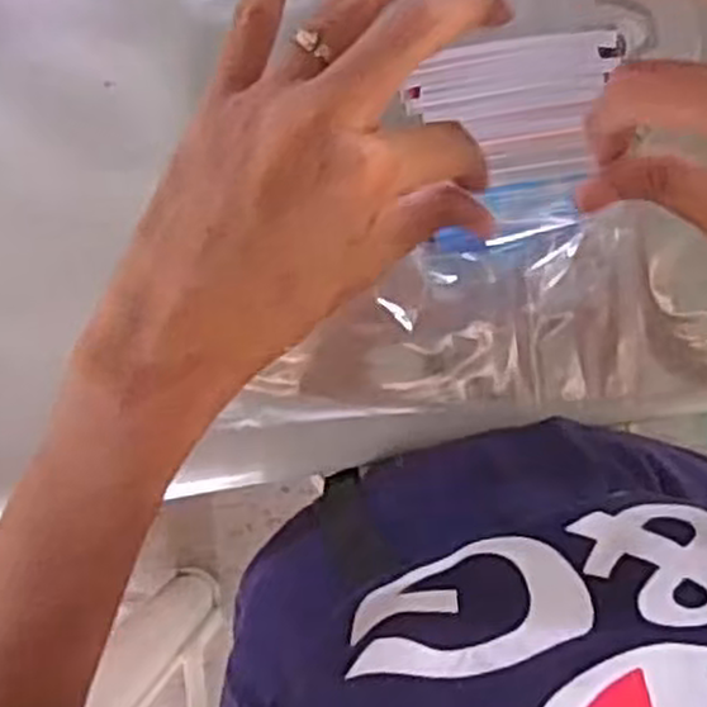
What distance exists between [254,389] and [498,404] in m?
0.134

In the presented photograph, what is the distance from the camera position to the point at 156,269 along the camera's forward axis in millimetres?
280

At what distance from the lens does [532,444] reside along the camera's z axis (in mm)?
428

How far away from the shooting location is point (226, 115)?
27.7 cm

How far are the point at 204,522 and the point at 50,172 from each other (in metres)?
0.855

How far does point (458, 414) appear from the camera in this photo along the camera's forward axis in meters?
0.527

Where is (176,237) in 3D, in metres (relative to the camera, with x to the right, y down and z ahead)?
(-0.052, -0.035, 0.278)

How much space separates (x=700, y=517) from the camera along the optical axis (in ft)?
1.106

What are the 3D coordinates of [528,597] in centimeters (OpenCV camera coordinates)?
(5.6, 7.8, 31.1)

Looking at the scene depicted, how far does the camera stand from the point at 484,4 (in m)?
0.282

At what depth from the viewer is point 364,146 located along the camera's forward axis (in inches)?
10.42

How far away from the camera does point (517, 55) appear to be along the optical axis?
0.383 metres

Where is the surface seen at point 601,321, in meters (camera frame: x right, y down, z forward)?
(0.130, -0.018, 0.500)

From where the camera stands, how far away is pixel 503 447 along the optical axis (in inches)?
16.94
